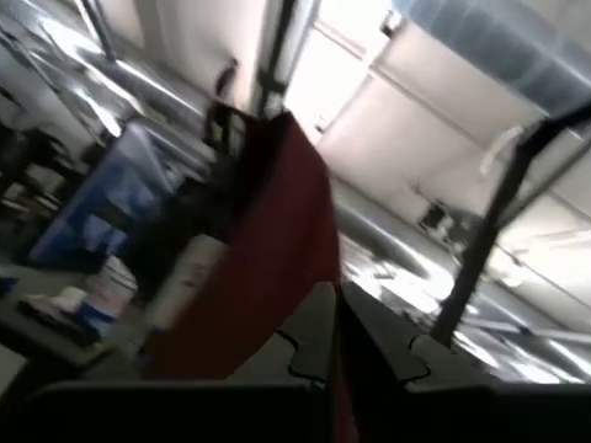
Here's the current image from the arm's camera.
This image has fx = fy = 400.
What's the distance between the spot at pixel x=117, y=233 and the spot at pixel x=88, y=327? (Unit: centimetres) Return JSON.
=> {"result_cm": 32.9}
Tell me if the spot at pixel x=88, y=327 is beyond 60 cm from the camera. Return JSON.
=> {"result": true}
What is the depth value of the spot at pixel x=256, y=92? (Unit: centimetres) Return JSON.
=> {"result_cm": 248.0}
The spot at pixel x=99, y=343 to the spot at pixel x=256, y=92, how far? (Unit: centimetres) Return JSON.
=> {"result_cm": 185.7}
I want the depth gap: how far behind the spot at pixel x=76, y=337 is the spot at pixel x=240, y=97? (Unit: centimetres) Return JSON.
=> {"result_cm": 310.3}
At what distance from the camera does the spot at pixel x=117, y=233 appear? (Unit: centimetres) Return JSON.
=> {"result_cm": 127.1}
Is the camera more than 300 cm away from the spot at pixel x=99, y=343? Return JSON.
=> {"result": false}
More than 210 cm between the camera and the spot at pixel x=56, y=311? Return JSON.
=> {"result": false}
